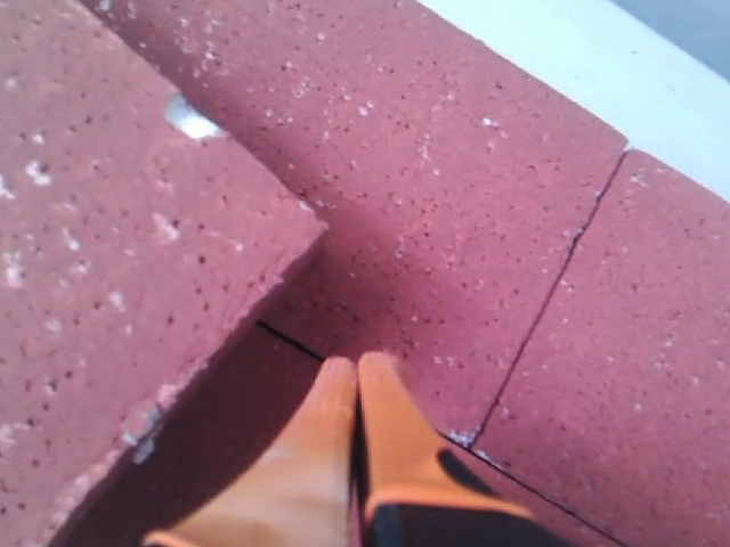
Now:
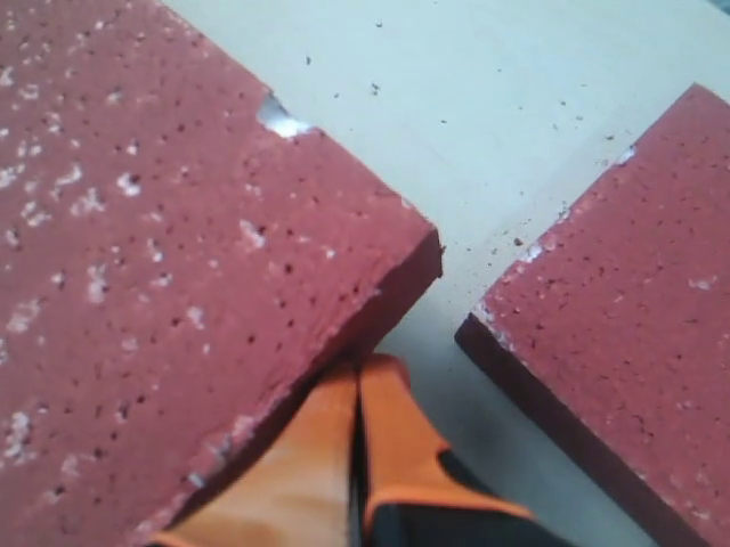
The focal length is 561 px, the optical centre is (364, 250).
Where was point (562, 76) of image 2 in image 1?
out of view
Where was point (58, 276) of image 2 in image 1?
out of view
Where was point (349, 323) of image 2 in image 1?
moved
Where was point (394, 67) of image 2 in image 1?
out of view
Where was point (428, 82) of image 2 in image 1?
out of view
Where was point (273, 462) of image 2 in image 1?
on the gripper
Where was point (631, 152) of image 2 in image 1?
out of view
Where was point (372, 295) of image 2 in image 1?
moved
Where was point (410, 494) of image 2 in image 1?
on the gripper
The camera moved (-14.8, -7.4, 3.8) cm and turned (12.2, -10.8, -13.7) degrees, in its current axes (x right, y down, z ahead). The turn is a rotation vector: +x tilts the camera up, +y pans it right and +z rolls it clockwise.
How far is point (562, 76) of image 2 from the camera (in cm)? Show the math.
Same point in image 1: out of view, so can't triangulate
Depth ~ 25.0 cm
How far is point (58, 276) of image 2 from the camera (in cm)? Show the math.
Same point in image 1: out of view, so can't triangulate
Depth ~ 11.8 cm
